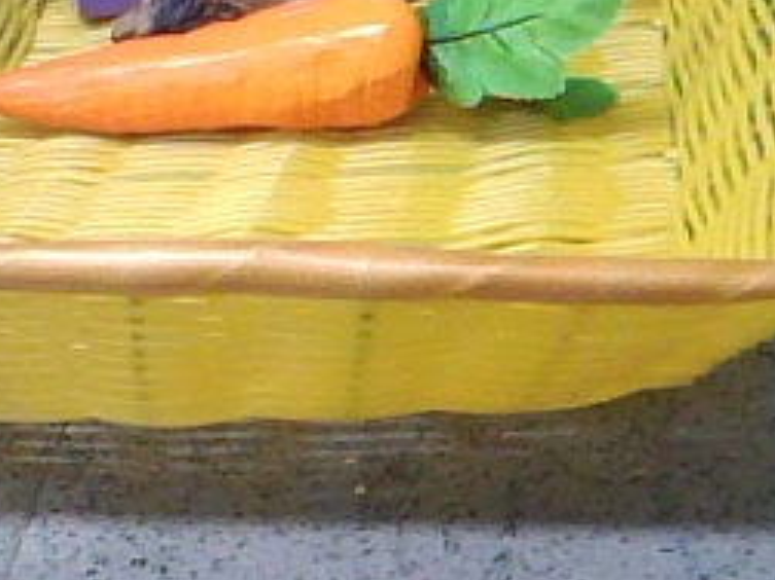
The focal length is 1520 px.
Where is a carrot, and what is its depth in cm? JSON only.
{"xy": [325, 60], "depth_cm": 43.9}
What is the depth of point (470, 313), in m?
0.287
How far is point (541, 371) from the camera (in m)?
0.315
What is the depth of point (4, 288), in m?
0.291
